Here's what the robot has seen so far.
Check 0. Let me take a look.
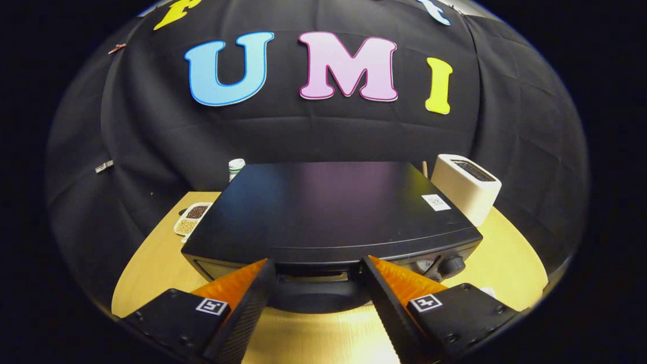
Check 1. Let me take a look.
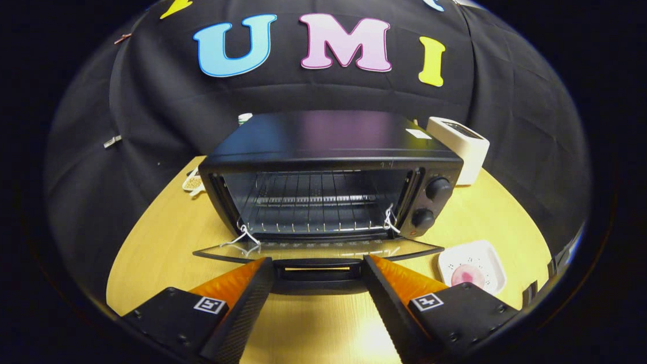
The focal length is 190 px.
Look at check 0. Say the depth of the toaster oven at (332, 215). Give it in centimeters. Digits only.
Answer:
20.1
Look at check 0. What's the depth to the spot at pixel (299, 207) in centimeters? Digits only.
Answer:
21.4
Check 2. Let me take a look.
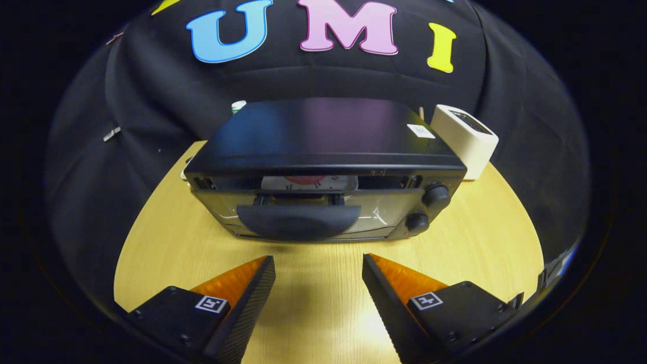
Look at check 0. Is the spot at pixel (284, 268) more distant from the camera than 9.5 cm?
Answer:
Yes
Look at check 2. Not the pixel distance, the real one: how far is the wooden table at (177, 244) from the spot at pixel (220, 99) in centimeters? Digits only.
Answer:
61.6
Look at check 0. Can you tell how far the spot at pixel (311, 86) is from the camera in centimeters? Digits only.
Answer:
56.0
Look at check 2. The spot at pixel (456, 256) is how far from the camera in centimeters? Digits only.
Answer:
23.5
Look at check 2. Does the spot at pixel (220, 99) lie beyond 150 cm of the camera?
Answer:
No
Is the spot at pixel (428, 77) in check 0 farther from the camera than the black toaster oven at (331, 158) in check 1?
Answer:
Yes
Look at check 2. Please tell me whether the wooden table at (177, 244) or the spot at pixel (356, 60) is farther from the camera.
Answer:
spot at pixel (356, 60)
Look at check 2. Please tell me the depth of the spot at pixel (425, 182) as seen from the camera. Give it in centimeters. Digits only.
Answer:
17.5
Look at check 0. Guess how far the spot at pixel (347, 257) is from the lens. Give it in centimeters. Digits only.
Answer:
14.7
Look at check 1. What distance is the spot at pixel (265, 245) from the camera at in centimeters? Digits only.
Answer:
30.6
